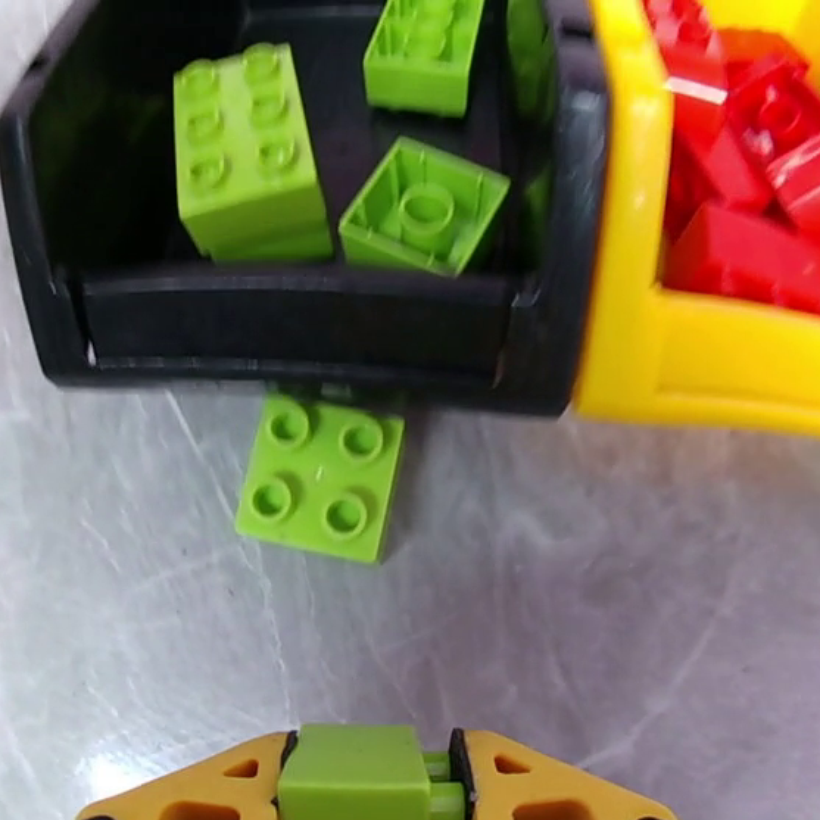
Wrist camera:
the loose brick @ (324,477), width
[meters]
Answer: 0.032 m
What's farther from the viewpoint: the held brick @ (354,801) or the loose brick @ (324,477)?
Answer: the loose brick
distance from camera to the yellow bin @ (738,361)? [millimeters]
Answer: Roughly 110 mm from the viewpoint.
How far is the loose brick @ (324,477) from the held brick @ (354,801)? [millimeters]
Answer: Estimated: 75 mm.
